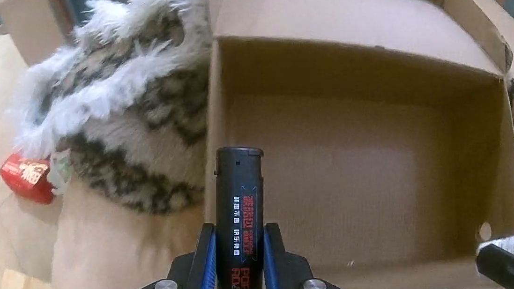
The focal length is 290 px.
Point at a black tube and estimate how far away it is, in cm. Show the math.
Location: (238, 165)
Endpoints: (216, 241), (262, 241)
Apparent span = 262 − 216 = 46 px
Actual span ≈ 1.8 cm
Distance = focal length × actual span / apparent span = 290 × 1.8 / 46 = 11.3 cm
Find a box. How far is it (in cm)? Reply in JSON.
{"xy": [355, 64], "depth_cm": 21.6}
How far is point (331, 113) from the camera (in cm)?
29.0
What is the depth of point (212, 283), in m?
0.096
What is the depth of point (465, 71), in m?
0.194
